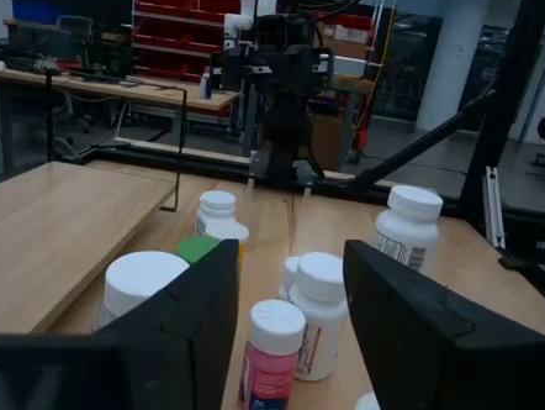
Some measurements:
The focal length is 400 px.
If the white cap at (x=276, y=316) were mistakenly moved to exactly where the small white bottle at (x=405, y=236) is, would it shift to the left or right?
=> right
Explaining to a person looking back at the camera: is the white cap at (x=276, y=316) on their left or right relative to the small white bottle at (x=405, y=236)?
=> right
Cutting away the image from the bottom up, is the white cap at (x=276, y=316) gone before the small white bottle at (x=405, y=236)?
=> yes
